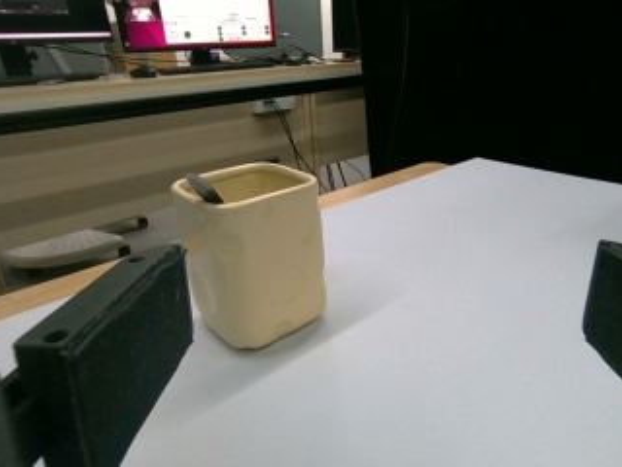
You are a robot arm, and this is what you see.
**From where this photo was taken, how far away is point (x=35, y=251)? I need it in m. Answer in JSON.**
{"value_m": 1.75}

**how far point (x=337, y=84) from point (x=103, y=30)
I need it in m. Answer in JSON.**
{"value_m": 0.89}

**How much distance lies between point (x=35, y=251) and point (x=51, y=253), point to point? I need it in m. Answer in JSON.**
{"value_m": 0.07}

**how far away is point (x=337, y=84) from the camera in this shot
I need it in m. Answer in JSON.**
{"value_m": 1.41}

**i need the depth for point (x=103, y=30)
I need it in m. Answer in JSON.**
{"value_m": 1.58}

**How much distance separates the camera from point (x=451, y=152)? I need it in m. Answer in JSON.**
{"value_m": 1.62}

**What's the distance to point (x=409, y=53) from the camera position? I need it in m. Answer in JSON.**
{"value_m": 1.49}

